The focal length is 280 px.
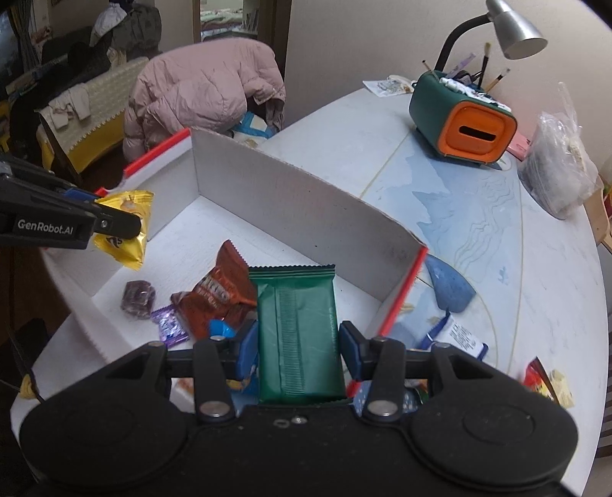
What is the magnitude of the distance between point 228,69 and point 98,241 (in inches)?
32.98

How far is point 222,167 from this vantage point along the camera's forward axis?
300 mm

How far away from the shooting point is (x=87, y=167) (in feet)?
4.169

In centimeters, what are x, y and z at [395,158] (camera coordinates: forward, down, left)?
(46.6, -18.3, -16.9)

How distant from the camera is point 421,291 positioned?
320 millimetres

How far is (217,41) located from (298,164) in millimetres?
737

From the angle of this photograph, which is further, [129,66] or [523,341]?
[129,66]

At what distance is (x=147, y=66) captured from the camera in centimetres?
67.7

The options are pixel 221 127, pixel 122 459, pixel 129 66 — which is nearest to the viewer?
pixel 122 459

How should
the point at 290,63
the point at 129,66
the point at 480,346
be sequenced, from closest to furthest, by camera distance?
the point at 480,346, the point at 290,63, the point at 129,66

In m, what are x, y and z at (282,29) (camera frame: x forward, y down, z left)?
(1.917, -2.065, 0.163)

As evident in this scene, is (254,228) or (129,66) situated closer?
(254,228)

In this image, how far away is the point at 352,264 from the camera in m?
0.291

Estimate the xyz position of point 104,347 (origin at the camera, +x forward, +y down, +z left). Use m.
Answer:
(0.153, 0.059, 0.133)

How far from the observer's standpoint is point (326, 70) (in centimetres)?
95.3

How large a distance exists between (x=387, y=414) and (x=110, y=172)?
5.928ft

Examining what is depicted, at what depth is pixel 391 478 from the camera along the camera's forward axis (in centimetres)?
3.7

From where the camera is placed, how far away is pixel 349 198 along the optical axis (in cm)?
23.7

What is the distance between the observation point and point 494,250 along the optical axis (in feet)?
1.223

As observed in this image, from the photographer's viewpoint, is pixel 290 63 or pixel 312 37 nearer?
pixel 312 37

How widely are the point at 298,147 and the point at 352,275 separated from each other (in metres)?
0.258

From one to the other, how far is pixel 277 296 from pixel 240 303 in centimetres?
9.9

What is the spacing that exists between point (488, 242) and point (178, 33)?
6.750 feet
